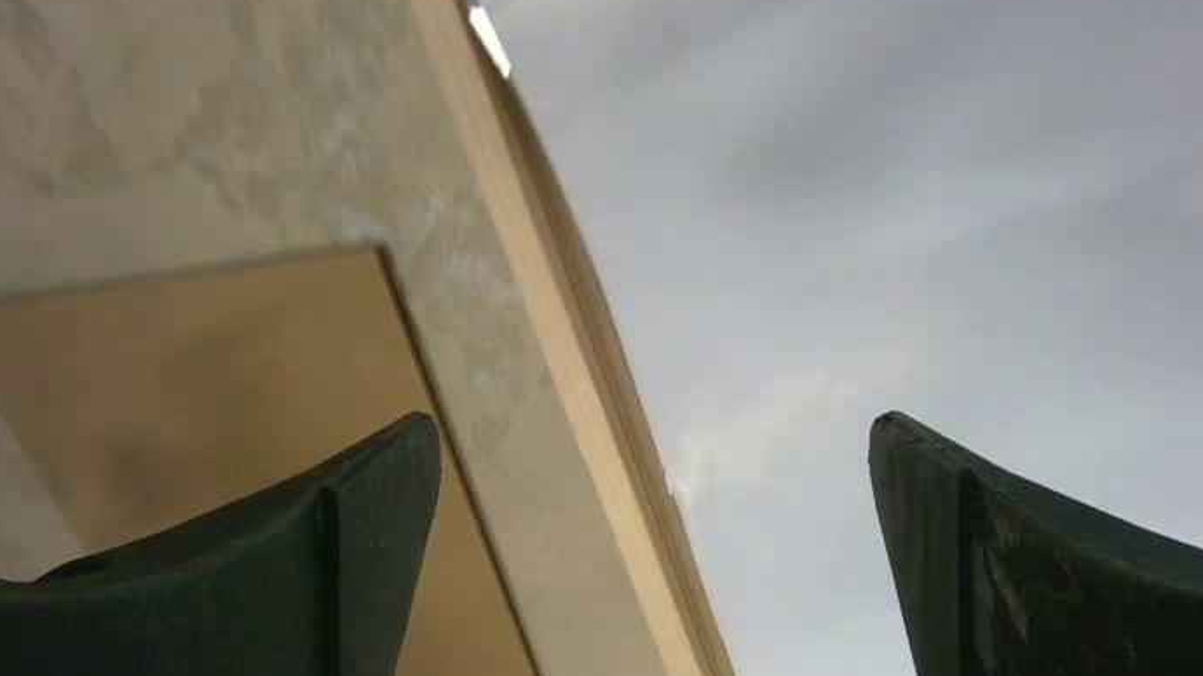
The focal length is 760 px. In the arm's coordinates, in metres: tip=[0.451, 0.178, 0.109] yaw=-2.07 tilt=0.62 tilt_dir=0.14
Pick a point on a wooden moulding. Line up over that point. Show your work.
Wooden moulding: at (630, 478)
Spot straight below the gripper: (775, 288)
Offset right in the image: about -0.043 m
Offset up in the image: about -0.069 m
Image right, in the arm's axes = (cos(yaw), sin(yaw)) = (cos(-2.07), sin(-2.07)) = (-0.479, -0.878)
Image up, in the arm's axes = (-sin(yaw), cos(yaw)) = (0.878, -0.479)
Move = offset right * image right + offset up * image up = -0.043 * (-0.479, -0.878) + (-0.069) * (0.878, -0.479) = (-0.040, 0.071) m
New position = tip + move = (0.451, 0.178) + (-0.040, 0.071) = (0.411, 0.249) m
Length of the move = sqrt((-0.040)^2 + 0.071^2) = 0.081 m
Lined up to begin with (within 0.02 m)? 0.081 >= 0.02, so no
